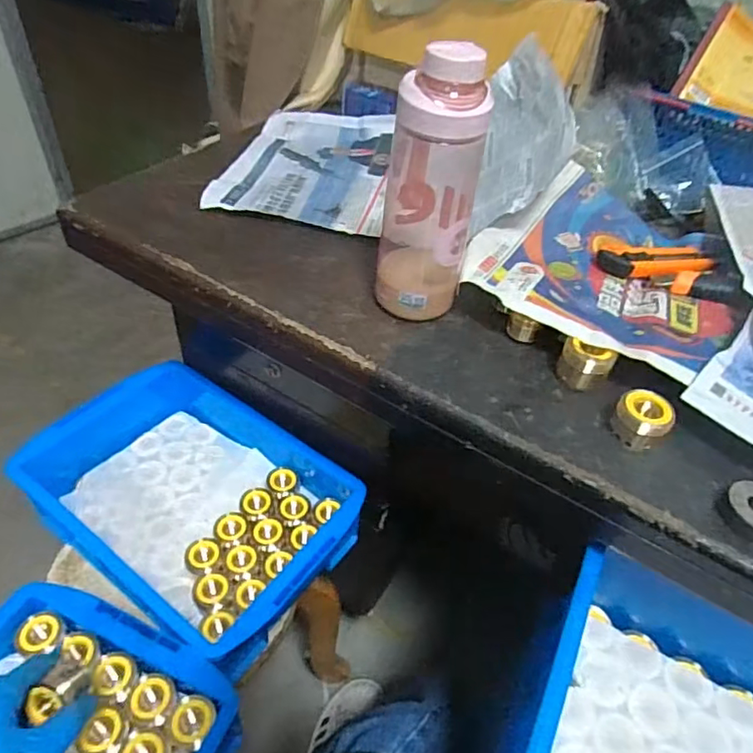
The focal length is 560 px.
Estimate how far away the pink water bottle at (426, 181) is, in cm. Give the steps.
Endpoints: (453, 40), (415, 321)
Actual size ≈ 23.0 cm
Size in pixels = √((453 − 415)² + (321 − 40)²) = 284 px
Distance from the camera = focal length × actual size / size in pixels = 560 × 23.0 / 284 = 45.4 cm
